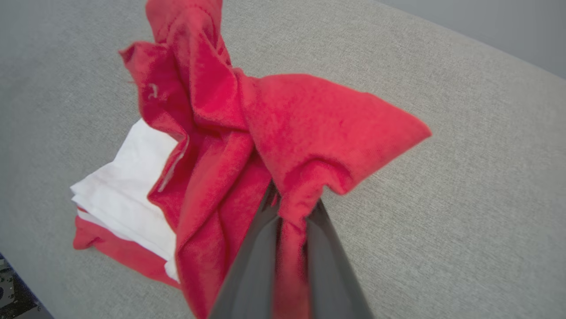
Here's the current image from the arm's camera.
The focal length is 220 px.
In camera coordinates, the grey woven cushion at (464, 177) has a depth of 0.18m.
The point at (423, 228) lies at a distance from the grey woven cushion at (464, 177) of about 0.06m.
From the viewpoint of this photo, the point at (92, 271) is 0.18m away.
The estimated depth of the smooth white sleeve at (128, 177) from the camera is 0.16m.
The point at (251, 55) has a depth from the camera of 0.23m.
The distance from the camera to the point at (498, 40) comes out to 0.38m.
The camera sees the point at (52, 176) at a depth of 0.20m.
